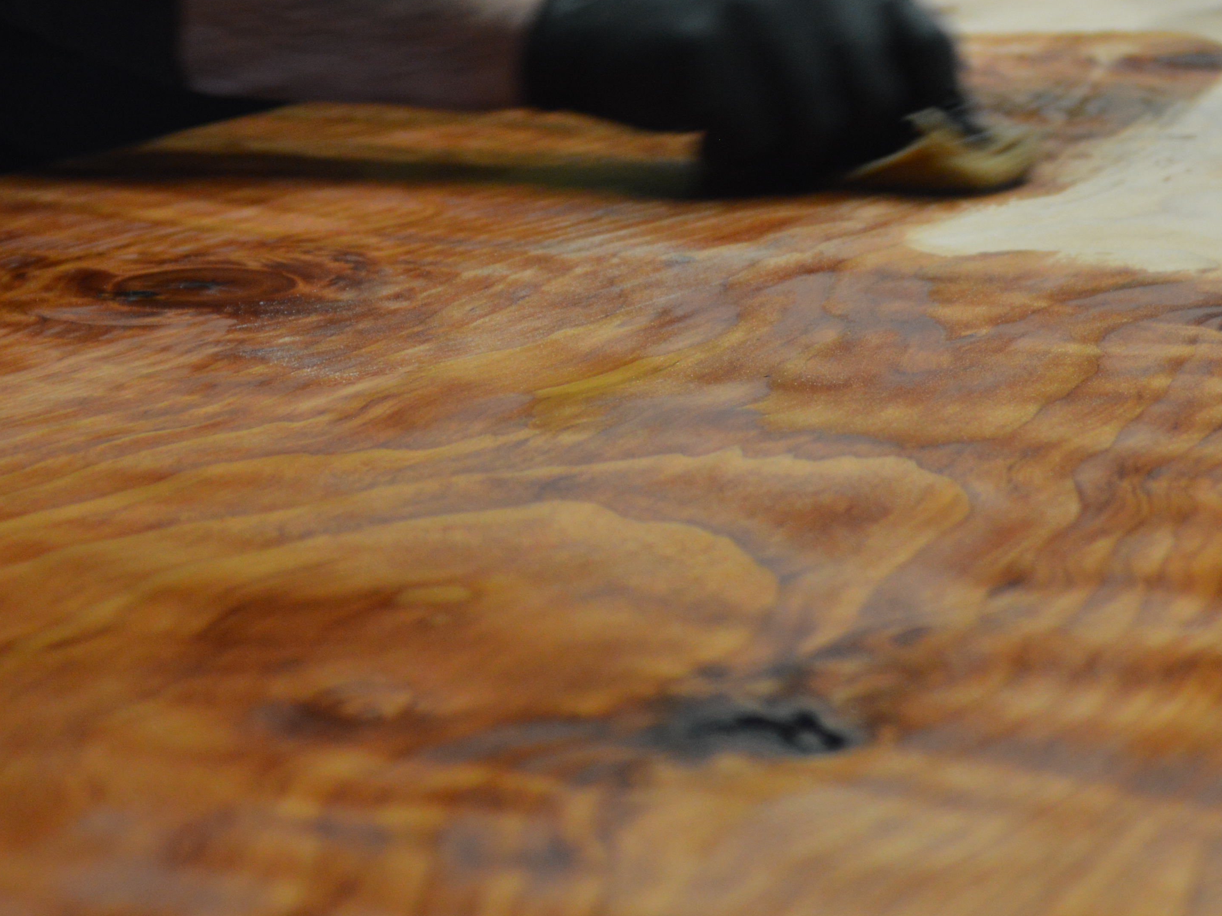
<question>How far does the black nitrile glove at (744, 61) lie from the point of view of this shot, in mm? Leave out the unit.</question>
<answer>1252</answer>
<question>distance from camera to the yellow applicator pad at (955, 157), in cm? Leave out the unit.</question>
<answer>127.1</answer>
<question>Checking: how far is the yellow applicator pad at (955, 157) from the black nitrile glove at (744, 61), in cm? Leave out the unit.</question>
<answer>9.2</answer>
